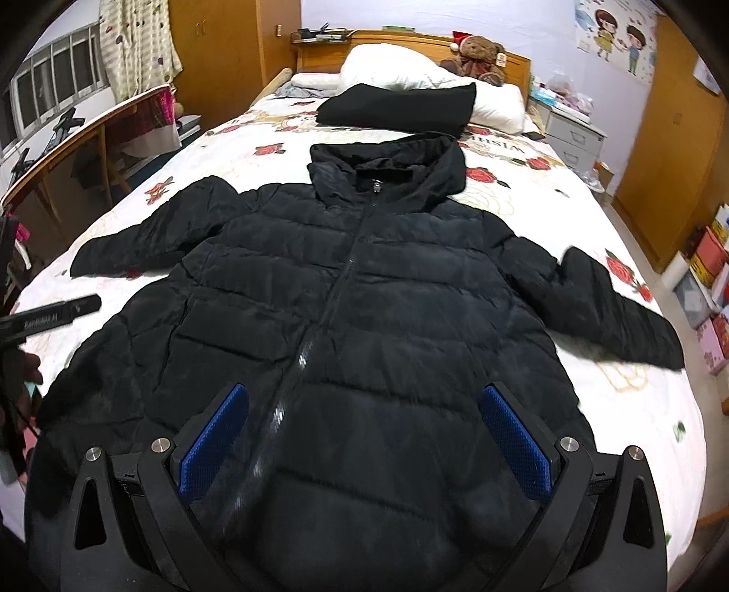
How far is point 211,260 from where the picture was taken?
31.1 cm

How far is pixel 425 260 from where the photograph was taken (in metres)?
0.33

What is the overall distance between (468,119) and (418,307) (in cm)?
84.5

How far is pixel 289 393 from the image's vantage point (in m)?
0.19

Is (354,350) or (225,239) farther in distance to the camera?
(225,239)

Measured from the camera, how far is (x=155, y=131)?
0.77 metres

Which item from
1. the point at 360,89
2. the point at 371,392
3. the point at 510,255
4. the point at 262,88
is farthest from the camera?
the point at 262,88

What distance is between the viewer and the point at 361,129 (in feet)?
2.61

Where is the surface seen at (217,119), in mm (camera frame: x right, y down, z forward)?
(-890, -1135, 1260)

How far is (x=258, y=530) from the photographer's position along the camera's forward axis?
0.375 ft

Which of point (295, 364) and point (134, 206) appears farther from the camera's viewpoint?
point (134, 206)

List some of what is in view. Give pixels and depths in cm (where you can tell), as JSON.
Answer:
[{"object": "folded black garment", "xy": [401, 107], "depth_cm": 75.0}, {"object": "black hooded puffer jacket", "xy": [365, 296], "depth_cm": 28.4}, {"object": "teddy bear", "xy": [479, 53]}, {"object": "wardrobe", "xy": [670, 137]}, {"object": "wooden desk", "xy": [91, 137]}, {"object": "bed", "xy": [615, 401]}]

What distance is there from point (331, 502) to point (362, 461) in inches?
1.29

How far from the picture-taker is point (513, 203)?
20.49 inches

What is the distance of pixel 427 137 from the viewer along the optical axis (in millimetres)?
443

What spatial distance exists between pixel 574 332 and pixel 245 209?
0.48 meters

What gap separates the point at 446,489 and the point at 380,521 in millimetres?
46

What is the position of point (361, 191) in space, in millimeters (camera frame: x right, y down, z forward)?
(-1, -182, 423)
